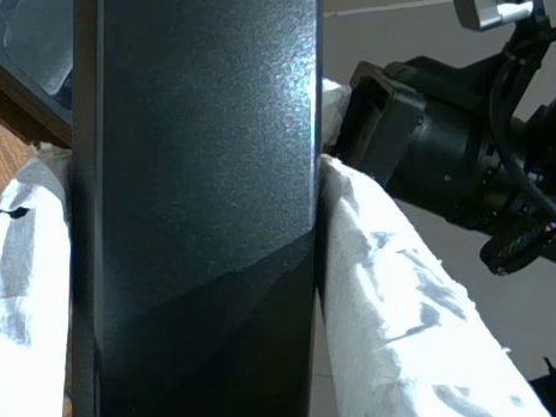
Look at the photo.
**Question:** Which one's further back, pixel column 402, row 0 or pixel column 14, row 117?
a. pixel column 14, row 117
b. pixel column 402, row 0
**Answer:** b

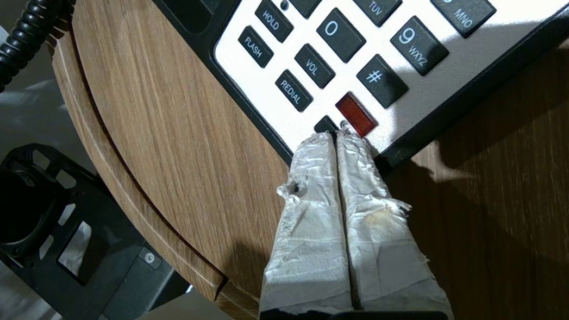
**Question:** Which one's further back, pixel column 50, row 235 or pixel column 337, row 116?
a. pixel column 50, row 235
b. pixel column 337, row 116
**Answer:** a

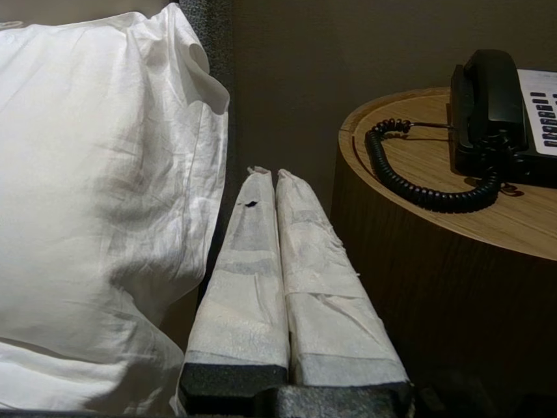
**Question:** Which one's further back, pixel column 31, row 324 or pixel column 479, row 39?
a. pixel column 479, row 39
b. pixel column 31, row 324
**Answer:** a

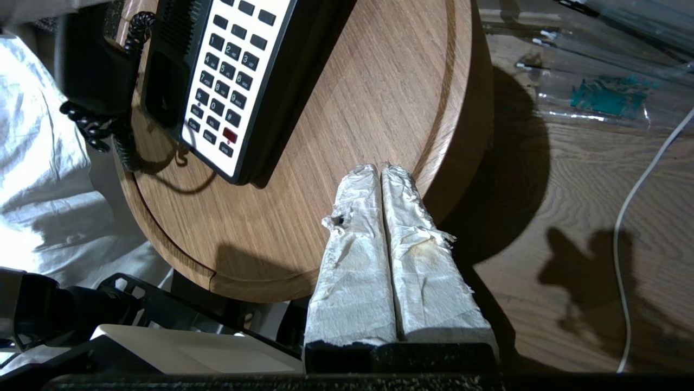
**Question:** Which one's further back, pixel column 64, row 338 or pixel column 532, row 124?
a. pixel column 64, row 338
b. pixel column 532, row 124
**Answer:** b

